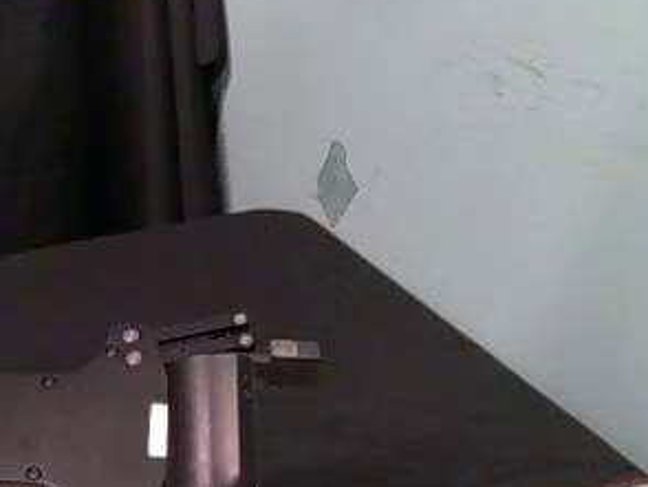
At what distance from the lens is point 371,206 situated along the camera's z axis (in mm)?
681

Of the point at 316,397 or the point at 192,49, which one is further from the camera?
the point at 192,49

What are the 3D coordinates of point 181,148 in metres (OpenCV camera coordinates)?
(-0.146, -0.097, 0.879)

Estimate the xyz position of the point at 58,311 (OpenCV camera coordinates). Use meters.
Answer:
(-0.184, 0.047, 0.582)

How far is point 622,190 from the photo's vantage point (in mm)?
468

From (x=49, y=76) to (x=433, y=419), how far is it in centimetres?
55.9

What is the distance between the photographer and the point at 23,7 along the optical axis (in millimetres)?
812

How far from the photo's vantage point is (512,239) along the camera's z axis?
1.791ft

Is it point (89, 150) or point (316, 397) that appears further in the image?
point (89, 150)

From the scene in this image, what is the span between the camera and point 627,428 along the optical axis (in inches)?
19.22

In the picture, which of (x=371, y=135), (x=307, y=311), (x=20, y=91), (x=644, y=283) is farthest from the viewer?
(x=20, y=91)

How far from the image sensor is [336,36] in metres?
0.682

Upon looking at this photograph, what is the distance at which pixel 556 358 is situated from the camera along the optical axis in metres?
0.527

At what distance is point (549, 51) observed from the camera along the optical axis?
0.490 m

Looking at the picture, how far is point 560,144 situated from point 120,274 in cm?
31.6

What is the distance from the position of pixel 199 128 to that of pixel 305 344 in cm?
59.0

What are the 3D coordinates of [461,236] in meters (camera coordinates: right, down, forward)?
(0.087, -0.004, 0.588)

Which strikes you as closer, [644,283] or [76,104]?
[644,283]

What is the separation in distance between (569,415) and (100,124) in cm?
58.9

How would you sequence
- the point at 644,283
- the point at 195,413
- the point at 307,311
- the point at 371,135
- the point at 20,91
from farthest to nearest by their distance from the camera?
the point at 20,91 > the point at 371,135 > the point at 307,311 > the point at 644,283 > the point at 195,413

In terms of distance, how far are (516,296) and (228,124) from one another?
0.431m

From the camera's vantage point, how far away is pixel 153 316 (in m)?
0.579

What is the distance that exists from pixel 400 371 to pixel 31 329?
0.799 feet
